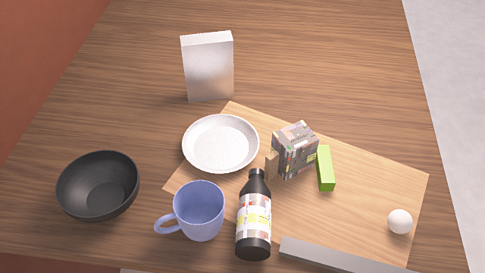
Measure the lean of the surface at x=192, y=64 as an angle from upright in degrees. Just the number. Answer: 0
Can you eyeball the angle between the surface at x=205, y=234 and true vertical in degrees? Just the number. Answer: 7
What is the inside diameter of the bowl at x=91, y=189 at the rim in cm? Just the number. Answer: 14.3
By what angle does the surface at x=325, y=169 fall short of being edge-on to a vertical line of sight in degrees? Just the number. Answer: 90
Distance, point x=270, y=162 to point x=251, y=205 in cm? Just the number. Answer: 9.6
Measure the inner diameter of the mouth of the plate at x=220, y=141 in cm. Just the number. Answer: 15.6
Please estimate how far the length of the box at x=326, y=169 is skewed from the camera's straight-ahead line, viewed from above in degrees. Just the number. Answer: 0
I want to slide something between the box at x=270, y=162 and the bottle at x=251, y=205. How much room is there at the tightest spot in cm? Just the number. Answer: 0.7
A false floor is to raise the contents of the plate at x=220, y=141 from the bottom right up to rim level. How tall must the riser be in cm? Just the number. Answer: 1.7
